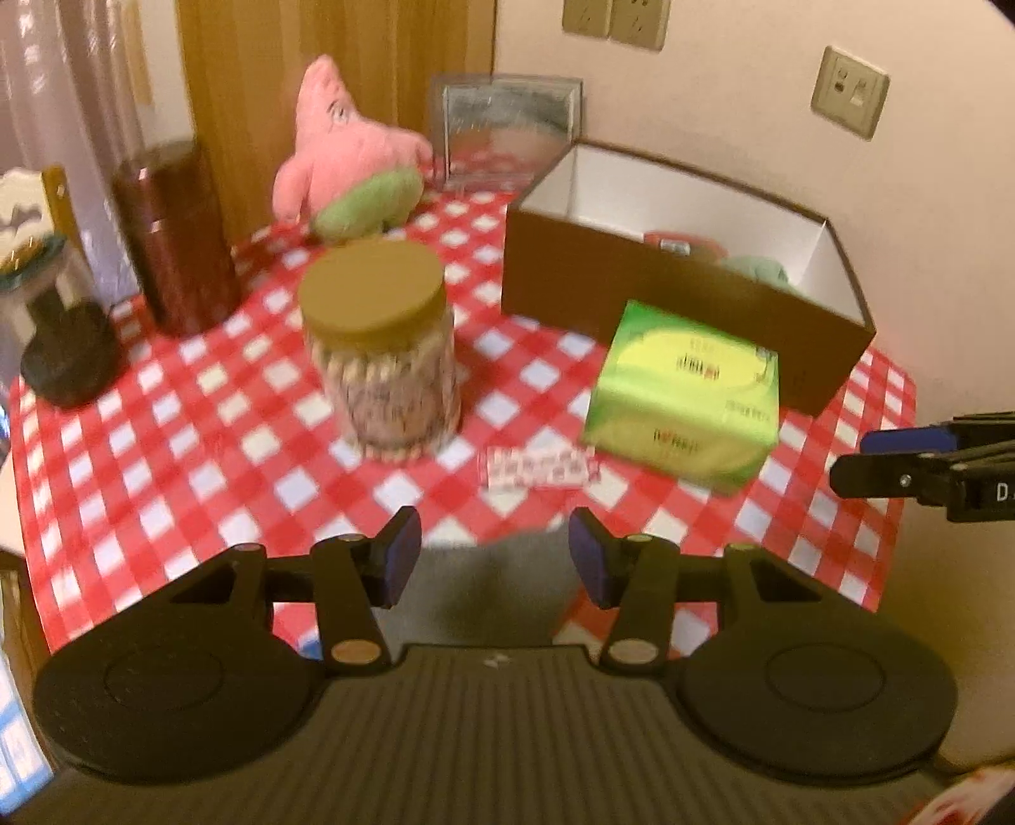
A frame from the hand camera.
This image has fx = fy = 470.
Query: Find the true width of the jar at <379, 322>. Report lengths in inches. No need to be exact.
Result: 4
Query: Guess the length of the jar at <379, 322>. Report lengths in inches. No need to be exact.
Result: 6
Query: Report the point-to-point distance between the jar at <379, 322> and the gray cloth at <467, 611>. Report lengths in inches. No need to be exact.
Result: 7
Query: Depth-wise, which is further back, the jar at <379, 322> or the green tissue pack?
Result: green tissue pack
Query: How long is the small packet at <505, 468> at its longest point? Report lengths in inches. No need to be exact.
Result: 3
